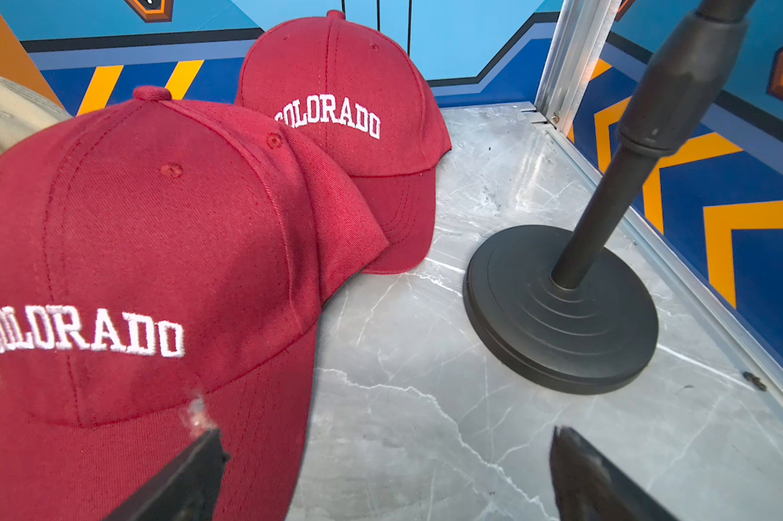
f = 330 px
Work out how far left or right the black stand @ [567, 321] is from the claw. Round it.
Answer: From here, 0.10 m to the right.
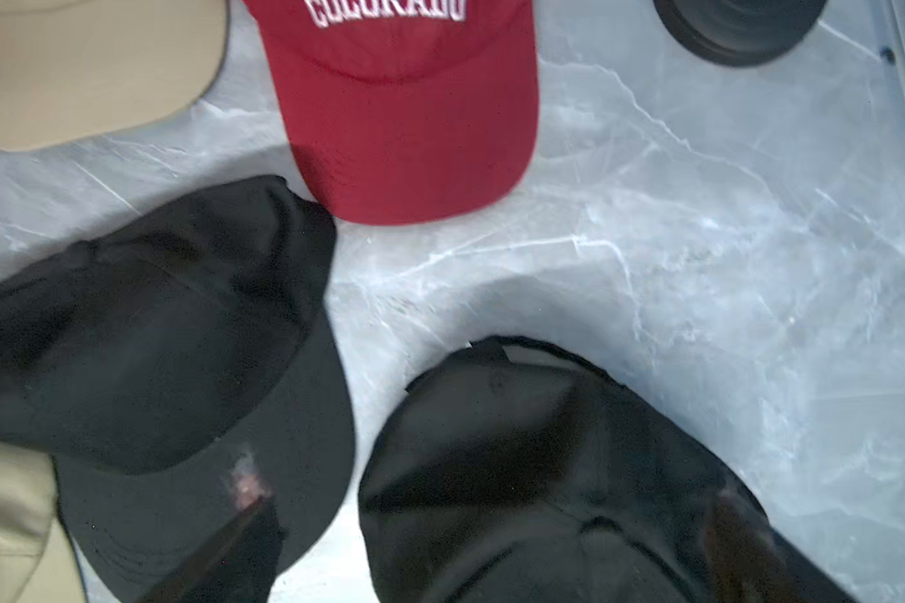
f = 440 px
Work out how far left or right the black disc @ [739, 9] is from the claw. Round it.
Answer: From here, 0.15 m to the right.
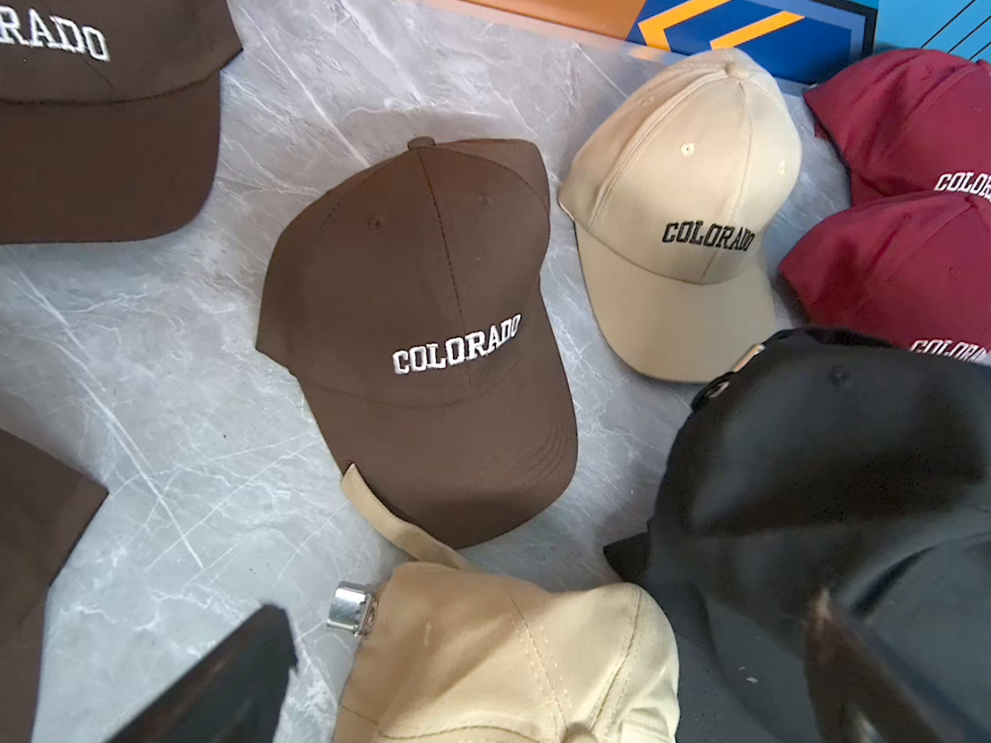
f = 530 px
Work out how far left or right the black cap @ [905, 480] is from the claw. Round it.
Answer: From here, 0.13 m to the right.
